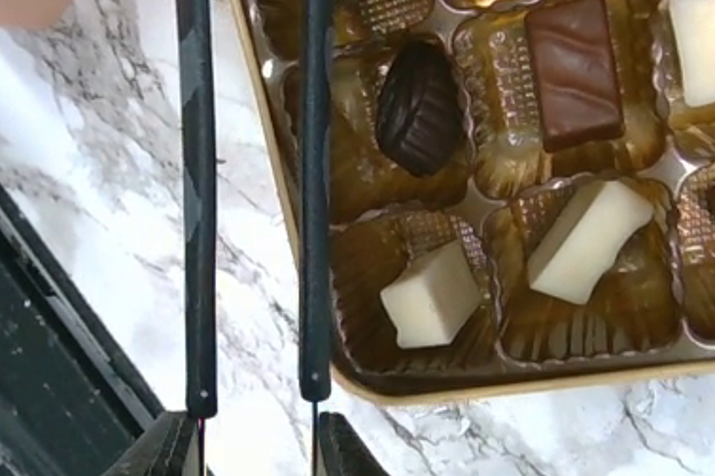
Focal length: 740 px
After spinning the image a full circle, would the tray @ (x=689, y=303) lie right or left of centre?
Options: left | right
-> right
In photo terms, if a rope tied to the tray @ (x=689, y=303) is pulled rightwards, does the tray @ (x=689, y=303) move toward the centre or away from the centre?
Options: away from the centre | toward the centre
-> away from the centre
